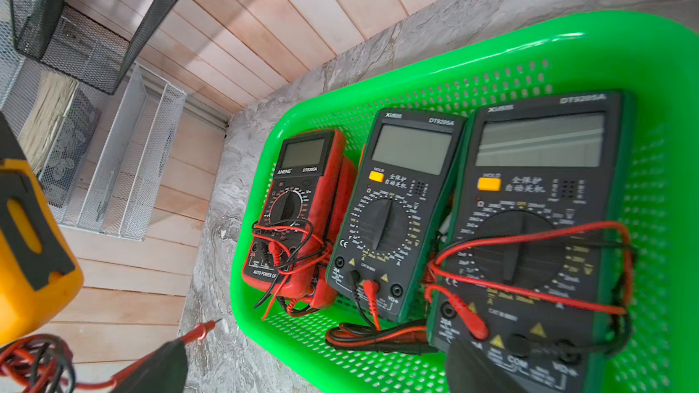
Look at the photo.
Q1. Distance from the end of the fingers to the red multimeter at x=303, y=193, please.
A1. 9.0 inches in a straight line.

